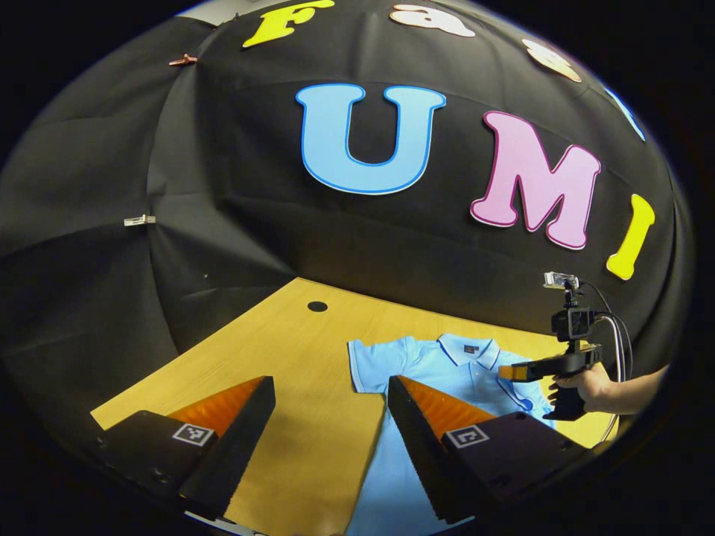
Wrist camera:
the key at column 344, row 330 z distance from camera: Not in the image
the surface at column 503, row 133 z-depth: 368 mm
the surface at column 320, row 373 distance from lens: 393 mm
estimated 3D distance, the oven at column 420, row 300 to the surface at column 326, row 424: Not visible
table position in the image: column 275, row 350
